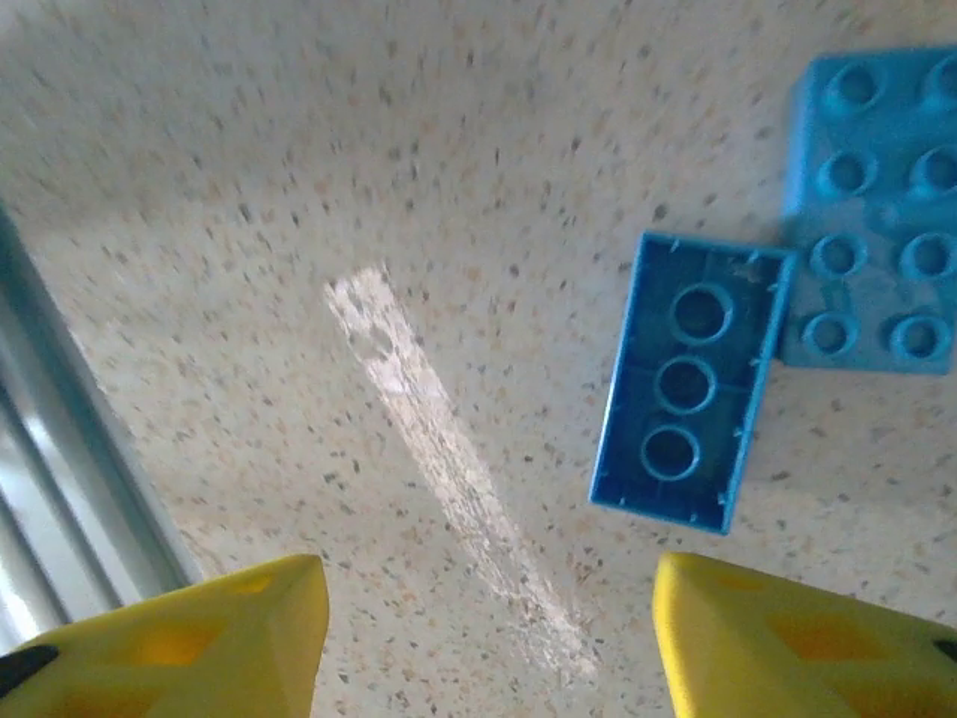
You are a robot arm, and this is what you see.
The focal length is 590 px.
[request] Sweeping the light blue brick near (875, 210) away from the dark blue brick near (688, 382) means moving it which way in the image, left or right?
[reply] Right.
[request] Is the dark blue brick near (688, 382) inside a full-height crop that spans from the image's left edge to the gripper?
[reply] No.
